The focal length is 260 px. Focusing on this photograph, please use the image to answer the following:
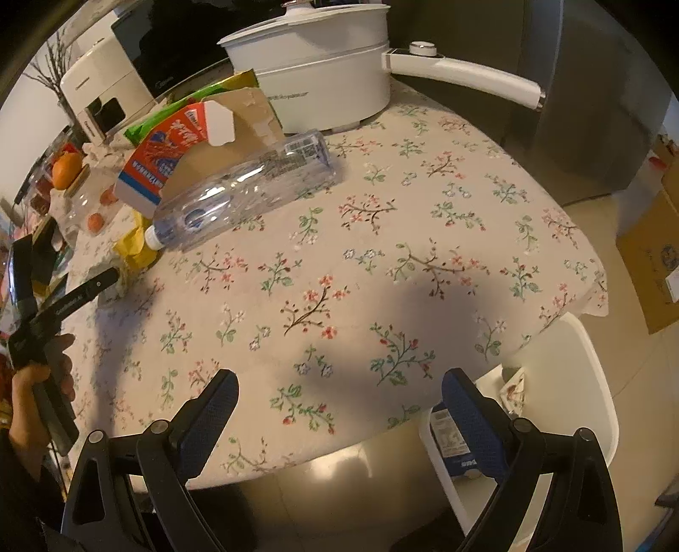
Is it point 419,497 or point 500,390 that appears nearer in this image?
point 500,390

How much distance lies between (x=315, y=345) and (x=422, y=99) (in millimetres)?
416

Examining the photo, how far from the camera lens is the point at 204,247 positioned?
0.263 meters

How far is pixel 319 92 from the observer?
24.0 cm

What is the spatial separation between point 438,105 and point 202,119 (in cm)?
34.6

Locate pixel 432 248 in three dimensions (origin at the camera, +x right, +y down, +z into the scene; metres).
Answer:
(0.079, -0.043, 0.214)

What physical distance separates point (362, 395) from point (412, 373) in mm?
39

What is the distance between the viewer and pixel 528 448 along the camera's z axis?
0.052 m

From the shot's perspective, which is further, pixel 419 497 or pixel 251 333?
pixel 419 497

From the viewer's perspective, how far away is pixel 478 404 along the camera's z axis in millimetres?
76

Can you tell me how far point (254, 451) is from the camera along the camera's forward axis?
0.564ft

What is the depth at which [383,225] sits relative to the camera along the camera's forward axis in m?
0.232

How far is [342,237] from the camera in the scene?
0.766 feet

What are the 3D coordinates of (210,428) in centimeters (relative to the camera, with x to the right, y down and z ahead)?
(-4.7, 4.7, 7.8)

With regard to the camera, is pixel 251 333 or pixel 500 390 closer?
pixel 251 333

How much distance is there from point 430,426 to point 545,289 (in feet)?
0.527

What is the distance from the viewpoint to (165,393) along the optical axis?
0.665 feet
